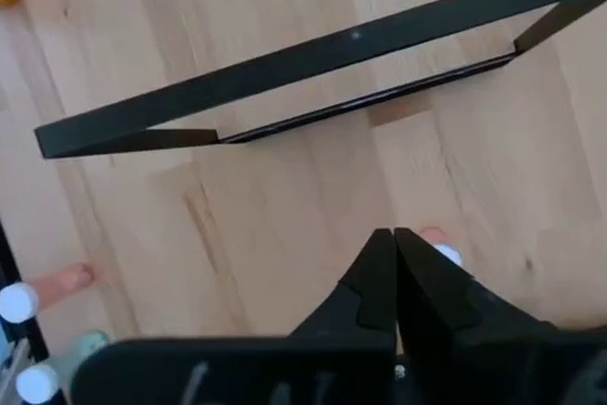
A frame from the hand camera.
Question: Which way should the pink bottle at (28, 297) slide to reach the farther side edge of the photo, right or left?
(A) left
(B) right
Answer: B

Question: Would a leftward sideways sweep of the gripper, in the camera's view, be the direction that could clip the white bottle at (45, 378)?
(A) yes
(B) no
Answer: A

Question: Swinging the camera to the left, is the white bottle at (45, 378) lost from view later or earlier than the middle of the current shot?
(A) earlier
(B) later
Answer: B

